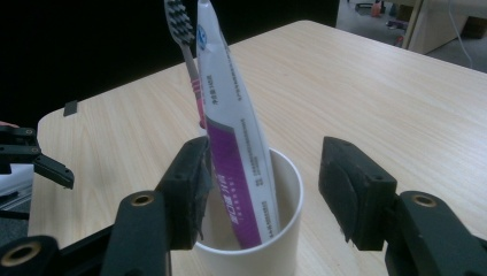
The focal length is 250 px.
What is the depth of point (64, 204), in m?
0.279
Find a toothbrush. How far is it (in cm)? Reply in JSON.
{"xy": [176, 16], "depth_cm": 14.8}
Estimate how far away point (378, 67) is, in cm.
39.8
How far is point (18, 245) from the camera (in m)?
0.054
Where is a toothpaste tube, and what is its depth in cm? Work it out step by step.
Location: (240, 154)
Endpoints: (207, 127), (256, 118)
Apparent span = sqrt((256 - 207)^2 + (127 - 118)^2) = 50 px
True span ≈ 2.9 cm
Depth = focal length * true span / apparent span = 250 * 2.9 / 50 = 14.5 cm
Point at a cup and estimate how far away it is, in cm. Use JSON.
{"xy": [265, 260], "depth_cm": 12.6}
